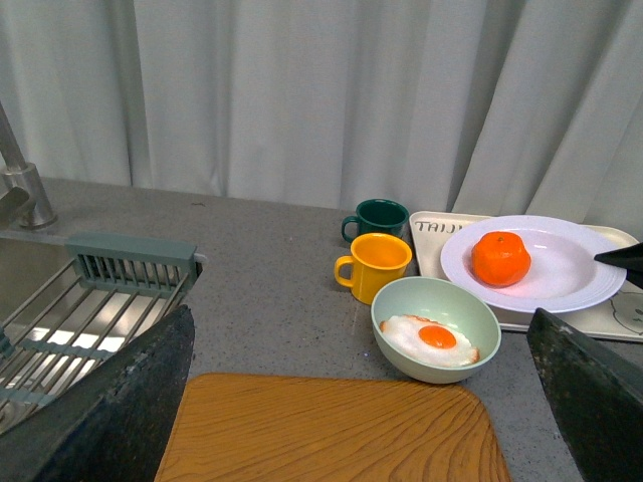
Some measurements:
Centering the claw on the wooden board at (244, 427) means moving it 0.077 meters left and 0.245 meters down.
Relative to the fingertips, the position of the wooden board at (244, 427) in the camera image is lower.
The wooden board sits 0.350 meters from the camera.
